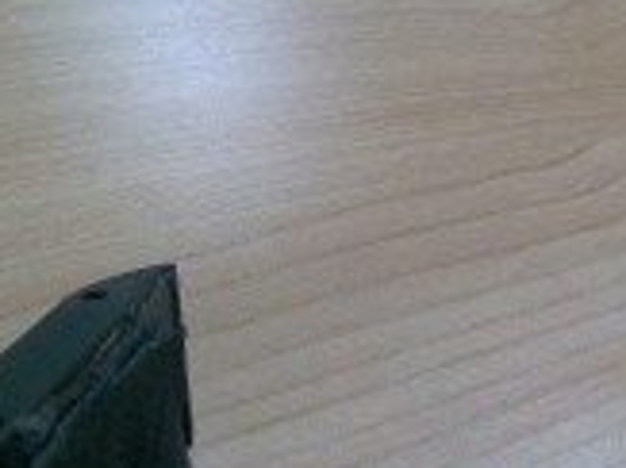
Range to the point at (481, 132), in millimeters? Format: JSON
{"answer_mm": 181}
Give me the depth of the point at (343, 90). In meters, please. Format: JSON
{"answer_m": 0.187}
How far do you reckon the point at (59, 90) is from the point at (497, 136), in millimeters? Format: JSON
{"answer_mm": 90}
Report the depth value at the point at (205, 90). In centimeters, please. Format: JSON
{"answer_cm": 18.2}
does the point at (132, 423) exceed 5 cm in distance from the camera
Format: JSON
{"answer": true}
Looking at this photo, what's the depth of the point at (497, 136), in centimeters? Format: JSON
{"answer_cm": 18.1}
